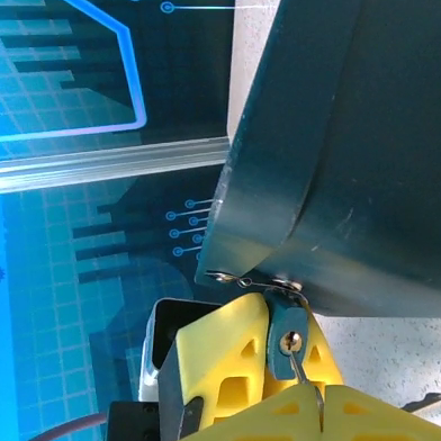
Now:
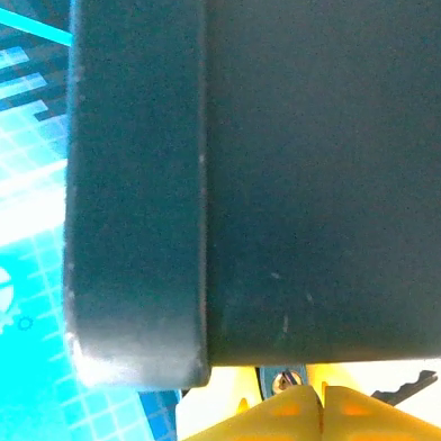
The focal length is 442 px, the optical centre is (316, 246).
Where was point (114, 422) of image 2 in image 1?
[62, 387]
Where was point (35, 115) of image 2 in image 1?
[60, 82]
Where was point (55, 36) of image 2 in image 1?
[104, 20]
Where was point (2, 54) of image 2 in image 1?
[50, 23]
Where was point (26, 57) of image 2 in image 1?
[70, 31]
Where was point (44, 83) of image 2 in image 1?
[78, 57]
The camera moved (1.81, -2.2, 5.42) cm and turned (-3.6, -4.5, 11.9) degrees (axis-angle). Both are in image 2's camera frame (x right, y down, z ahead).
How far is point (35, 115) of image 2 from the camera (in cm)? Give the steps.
Match in image 1: (60, 82)
Lens distortion: small
Corrected for the turn = (60, 82) rotated by (3.6, 4.5, -11.9) degrees = (70, 110)
Shift in x = 70 - 35 = 35 px
Pixels from centre = 70 - 316 = -246 px
Depth = (focal length × move right - pixels from centre × move ahead) / shift = (442 × 1.81 - (-246) × 5.42) / 35 = (800.02 - (-1333.32)) / 35 = 2133.34 / 35 = 61.0 cm
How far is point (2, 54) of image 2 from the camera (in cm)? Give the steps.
Match in image 1: (50, 23)
Lens distortion: too large to triangulate
Depth ≈ 51.8 cm
